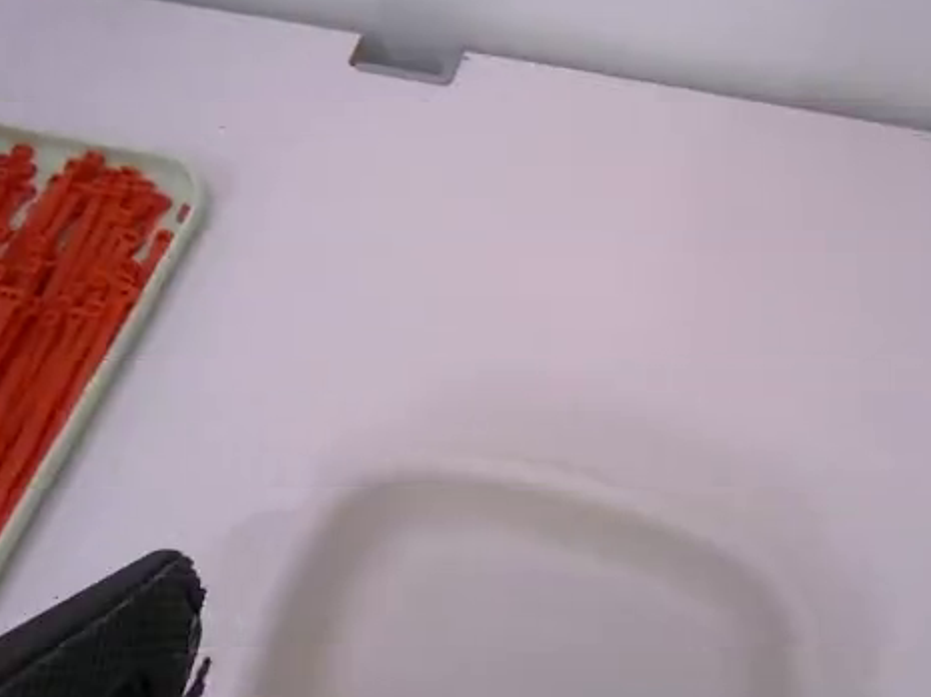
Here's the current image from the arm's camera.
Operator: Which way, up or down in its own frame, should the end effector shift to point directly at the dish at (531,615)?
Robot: Down.
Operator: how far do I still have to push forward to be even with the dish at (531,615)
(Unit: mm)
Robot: 152 millimeters.
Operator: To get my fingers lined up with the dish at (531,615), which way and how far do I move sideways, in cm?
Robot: Left by 1.8 centimeters.
